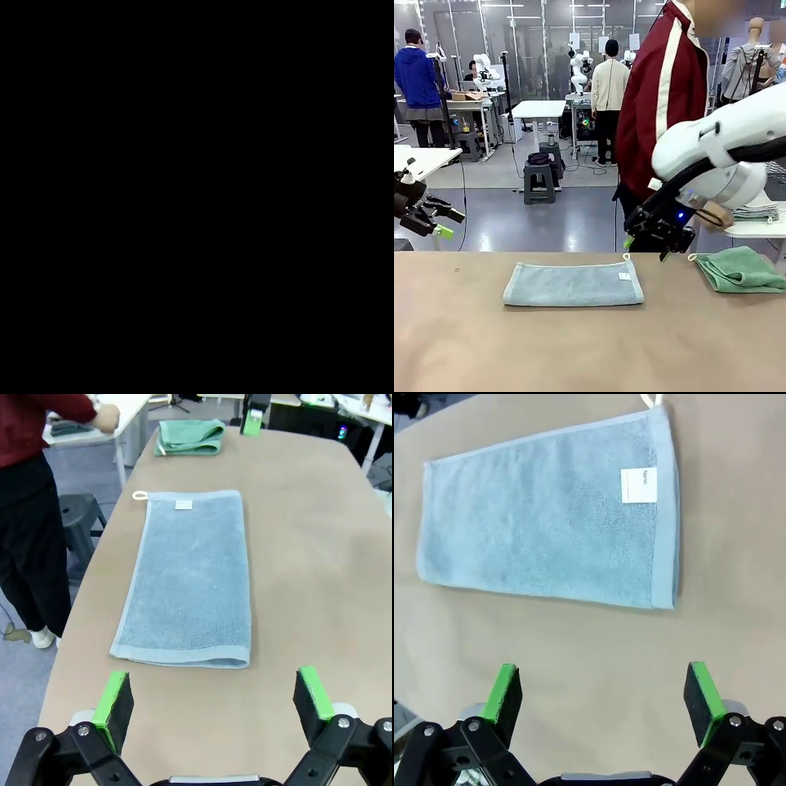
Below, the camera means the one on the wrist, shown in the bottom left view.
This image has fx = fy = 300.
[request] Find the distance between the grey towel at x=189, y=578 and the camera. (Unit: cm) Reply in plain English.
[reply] The range from the camera to the grey towel at x=189, y=578 is 44.9 cm.
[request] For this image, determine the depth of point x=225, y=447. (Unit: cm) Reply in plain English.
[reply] The z-distance from the camera to point x=225, y=447 is 72.9 cm.
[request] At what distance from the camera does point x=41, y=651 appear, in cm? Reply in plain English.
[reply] Point x=41, y=651 has a depth from the camera of 132.9 cm.
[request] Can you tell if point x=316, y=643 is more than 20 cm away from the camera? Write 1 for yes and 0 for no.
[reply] 1
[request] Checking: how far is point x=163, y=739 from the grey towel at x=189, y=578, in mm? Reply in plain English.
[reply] The segment joining point x=163, y=739 and the grey towel at x=189, y=578 has a length of 237 mm.
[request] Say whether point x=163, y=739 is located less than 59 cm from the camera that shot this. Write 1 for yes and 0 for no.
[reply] 1
